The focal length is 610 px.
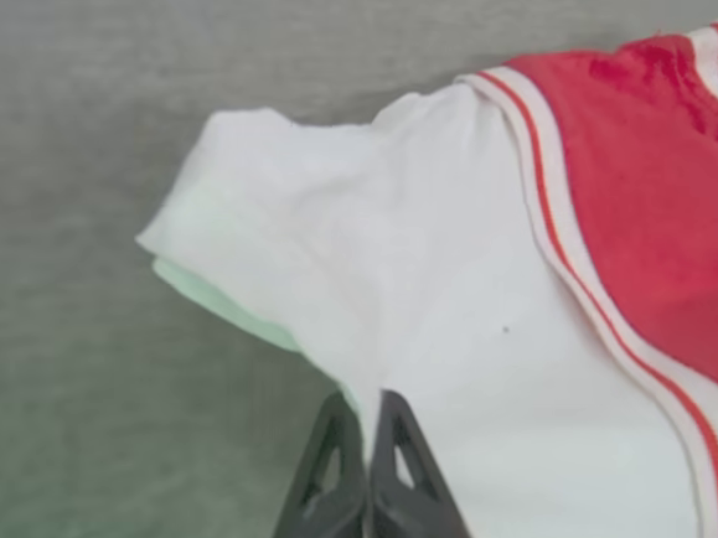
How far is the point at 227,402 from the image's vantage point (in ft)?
0.474

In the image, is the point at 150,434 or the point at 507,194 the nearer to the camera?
the point at 150,434

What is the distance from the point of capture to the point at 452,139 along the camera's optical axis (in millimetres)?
185

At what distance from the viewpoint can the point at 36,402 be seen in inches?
5.01

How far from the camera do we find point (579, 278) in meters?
0.186

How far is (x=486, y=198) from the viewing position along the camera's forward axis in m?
0.183

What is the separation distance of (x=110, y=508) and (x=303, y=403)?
0.049 metres

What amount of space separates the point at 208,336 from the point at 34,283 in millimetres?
40

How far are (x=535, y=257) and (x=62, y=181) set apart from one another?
0.425 feet

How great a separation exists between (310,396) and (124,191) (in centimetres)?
6.7

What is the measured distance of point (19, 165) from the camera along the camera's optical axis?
5.53 inches

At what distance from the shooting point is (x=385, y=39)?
19.9cm

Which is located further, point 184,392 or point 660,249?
point 660,249

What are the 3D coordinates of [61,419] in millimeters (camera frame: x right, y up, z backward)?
(-64, -32, -128)

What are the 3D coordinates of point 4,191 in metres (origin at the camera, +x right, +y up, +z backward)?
(-0.079, 0.017, -0.137)

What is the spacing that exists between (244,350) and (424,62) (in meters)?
0.114

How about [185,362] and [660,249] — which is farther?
[660,249]

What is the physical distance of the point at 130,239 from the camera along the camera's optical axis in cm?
14.6

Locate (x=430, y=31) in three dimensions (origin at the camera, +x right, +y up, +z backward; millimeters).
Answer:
(24, 78, -208)

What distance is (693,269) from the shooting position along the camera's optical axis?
0.209 metres

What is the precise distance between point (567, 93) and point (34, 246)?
0.568 ft
